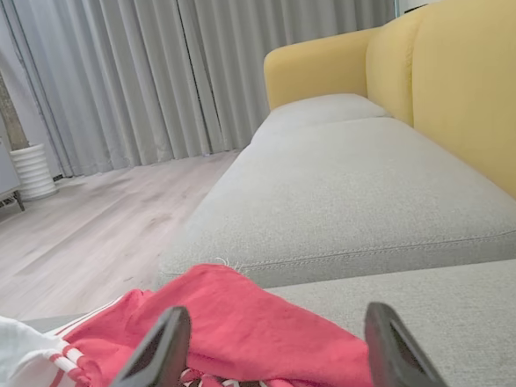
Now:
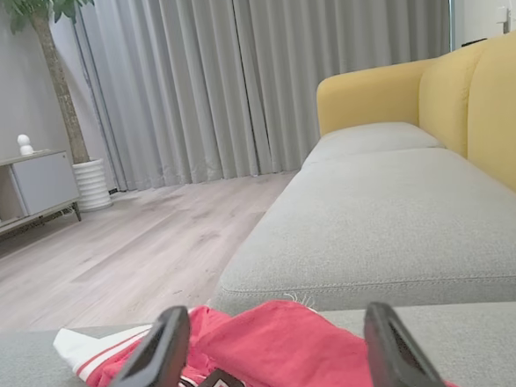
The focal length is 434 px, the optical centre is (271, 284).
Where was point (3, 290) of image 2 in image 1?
out of view
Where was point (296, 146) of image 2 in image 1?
[247, 122]
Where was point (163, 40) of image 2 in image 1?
[100, 14]
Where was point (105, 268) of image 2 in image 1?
[50, 259]
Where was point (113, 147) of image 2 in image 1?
[54, 130]
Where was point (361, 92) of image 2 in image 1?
[308, 64]
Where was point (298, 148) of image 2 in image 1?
[249, 124]
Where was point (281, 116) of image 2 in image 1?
[230, 92]
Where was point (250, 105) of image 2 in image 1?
[196, 81]
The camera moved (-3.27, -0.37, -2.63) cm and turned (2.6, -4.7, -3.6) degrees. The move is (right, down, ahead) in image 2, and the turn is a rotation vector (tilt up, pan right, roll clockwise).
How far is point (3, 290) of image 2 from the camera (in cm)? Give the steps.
Match in image 1: out of view, so can't triangulate
Depth by eye ≈ 188.4 cm
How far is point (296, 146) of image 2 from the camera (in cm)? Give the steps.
Match in image 1: (247, 122)
Lens distortion: small
With the camera's turn undone = (247, 122) rotated by (-2.6, 4.7, 3.6) degrees = (292, 144)
Parallax in x = 292 − 296 = -4 px, too small to triangulate
Depth by eye ≈ 358.1 cm
